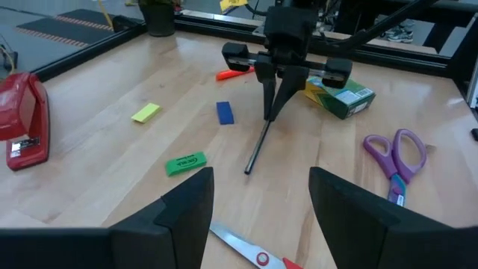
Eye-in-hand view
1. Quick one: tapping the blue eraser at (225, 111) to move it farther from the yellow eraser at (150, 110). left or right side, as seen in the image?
left
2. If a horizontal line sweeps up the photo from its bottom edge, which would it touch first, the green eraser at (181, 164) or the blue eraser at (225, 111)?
the green eraser
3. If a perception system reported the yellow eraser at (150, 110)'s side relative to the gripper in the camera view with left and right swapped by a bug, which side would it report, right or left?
right
